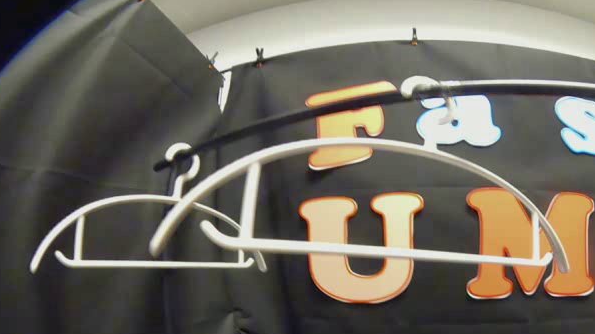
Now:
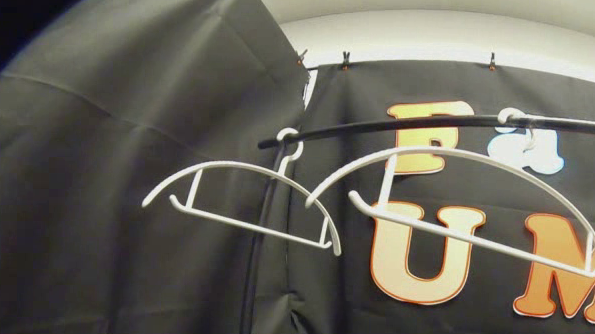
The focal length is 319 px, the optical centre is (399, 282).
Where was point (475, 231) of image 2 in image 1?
[414, 217]
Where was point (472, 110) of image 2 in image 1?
[395, 88]
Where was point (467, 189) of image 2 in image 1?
[399, 173]
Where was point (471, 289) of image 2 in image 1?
[419, 279]
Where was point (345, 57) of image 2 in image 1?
[258, 54]
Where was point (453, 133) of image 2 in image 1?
[377, 114]
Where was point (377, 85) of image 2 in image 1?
[294, 77]
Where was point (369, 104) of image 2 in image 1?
[286, 98]
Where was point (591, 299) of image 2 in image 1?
[550, 272]
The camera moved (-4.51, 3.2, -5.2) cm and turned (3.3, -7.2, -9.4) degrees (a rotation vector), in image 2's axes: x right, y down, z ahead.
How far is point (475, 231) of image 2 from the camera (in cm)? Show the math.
Same point in image 1: (414, 217)
Lens distortion: too large to triangulate
Depth by eye: about 80.8 cm
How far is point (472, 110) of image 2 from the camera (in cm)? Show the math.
Same point in image 1: (395, 88)
Lens distortion: too large to triangulate
Depth by eye: about 82.2 cm
